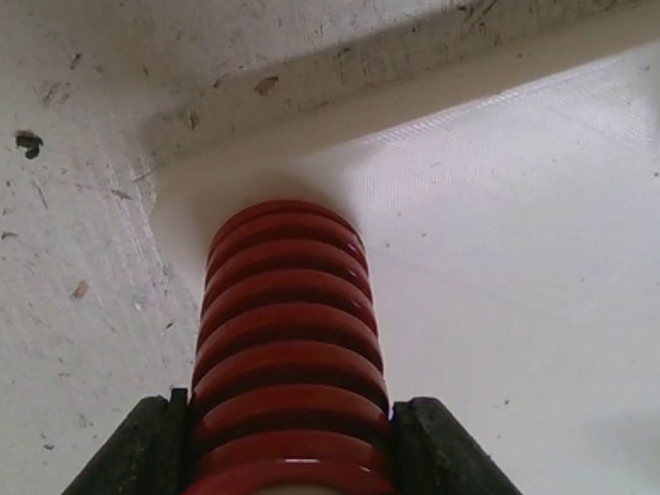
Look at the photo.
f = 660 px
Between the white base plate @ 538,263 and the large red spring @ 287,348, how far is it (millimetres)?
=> 66 millimetres.
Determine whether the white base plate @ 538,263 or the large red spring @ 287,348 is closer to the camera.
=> The large red spring.
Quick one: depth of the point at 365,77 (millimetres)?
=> 120 millimetres.
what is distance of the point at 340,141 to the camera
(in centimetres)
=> 11.4 centimetres.
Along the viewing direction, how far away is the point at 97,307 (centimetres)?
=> 14.8 centimetres.
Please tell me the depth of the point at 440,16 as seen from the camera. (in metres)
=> 0.115 metres.
